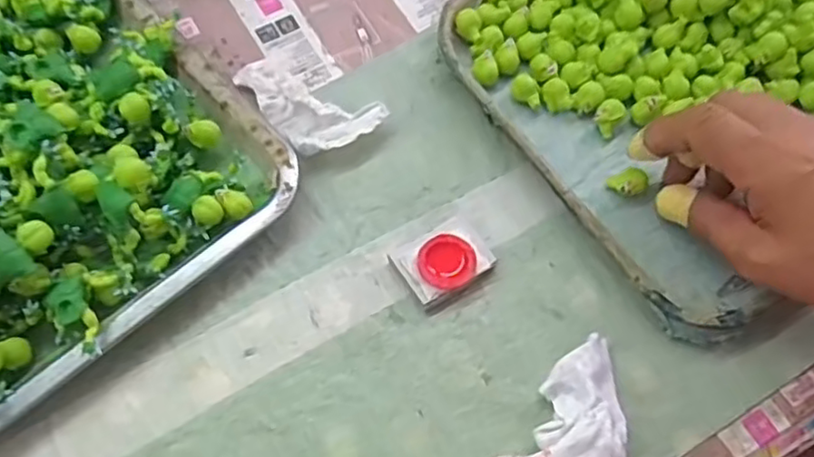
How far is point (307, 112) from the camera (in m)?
0.388
